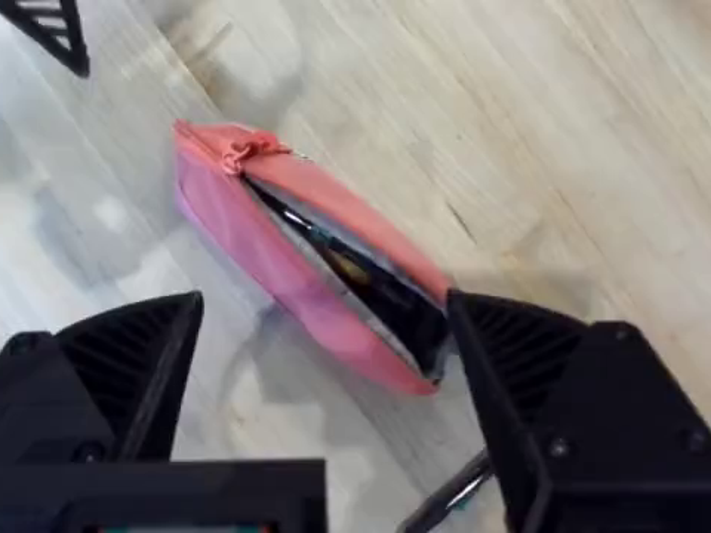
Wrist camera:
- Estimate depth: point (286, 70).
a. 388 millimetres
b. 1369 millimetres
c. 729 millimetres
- a.
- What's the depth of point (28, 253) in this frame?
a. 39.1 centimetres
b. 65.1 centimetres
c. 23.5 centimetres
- a.
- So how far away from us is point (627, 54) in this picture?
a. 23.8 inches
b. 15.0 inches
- b.
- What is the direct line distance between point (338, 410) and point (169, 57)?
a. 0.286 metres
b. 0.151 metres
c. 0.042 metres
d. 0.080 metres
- a.
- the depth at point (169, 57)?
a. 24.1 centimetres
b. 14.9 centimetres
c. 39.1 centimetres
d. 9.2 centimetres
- c.
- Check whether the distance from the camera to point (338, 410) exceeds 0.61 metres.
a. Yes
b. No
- b.
